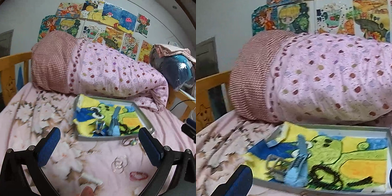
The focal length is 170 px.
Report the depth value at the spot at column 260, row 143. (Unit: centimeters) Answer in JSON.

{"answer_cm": 43.9}

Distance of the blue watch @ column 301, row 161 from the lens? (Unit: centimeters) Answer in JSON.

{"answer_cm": 32.4}

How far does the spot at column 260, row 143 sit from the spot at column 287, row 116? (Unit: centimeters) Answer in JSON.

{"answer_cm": 15.4}

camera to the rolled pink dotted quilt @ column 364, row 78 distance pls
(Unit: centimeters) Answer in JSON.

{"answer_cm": 42.6}

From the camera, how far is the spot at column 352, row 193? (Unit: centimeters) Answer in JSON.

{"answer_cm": 24.2}

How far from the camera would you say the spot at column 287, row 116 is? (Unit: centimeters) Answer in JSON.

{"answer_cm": 56.2}

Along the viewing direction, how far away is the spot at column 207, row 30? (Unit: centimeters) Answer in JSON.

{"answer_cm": 148.7}

